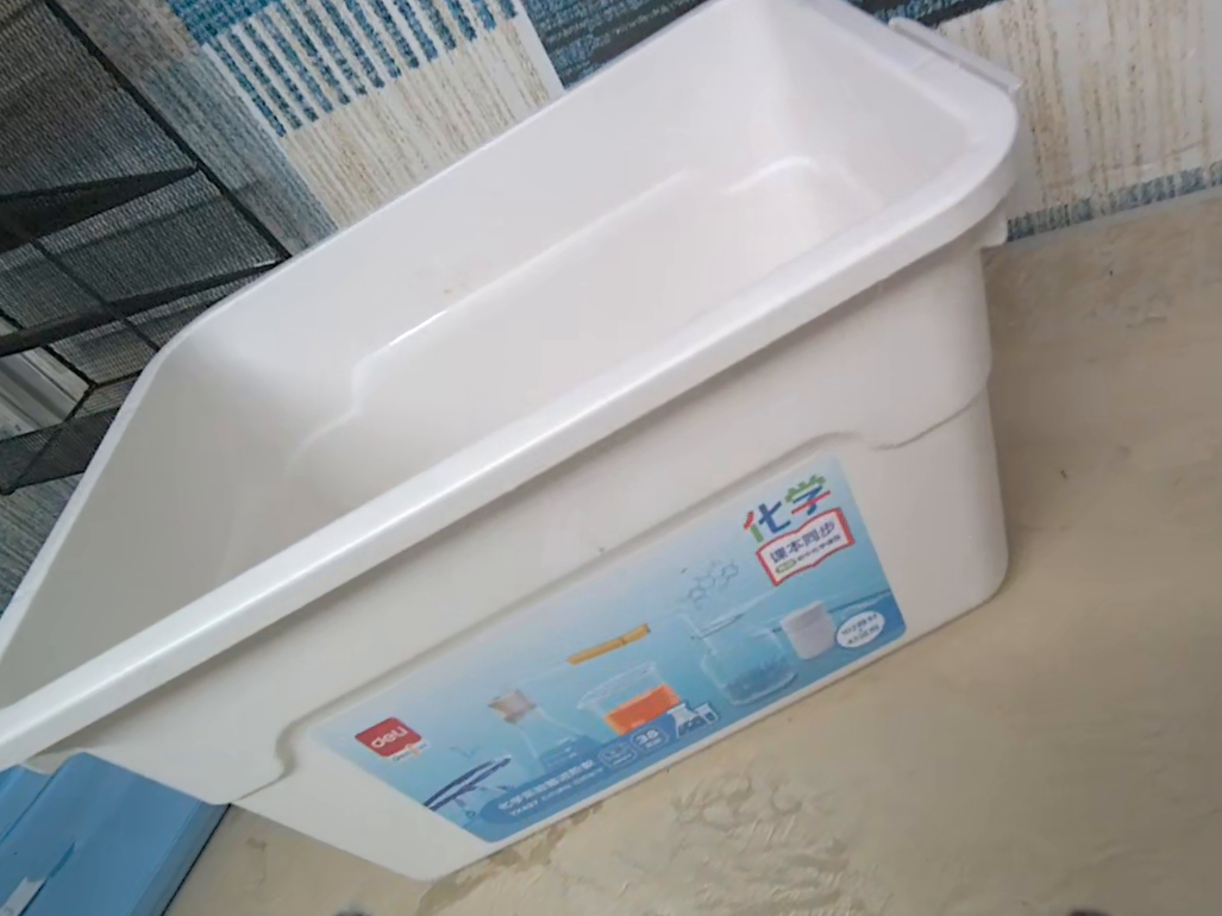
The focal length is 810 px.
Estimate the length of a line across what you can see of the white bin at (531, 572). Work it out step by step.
Actual size ≈ 26.6 cm
Edges: (360, 221), (690, 753)
Apparent size = √((690 − 360)² + (753 − 221)²) = 626 px
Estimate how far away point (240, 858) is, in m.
0.397
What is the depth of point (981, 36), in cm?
41.4
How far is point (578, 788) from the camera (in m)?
0.307
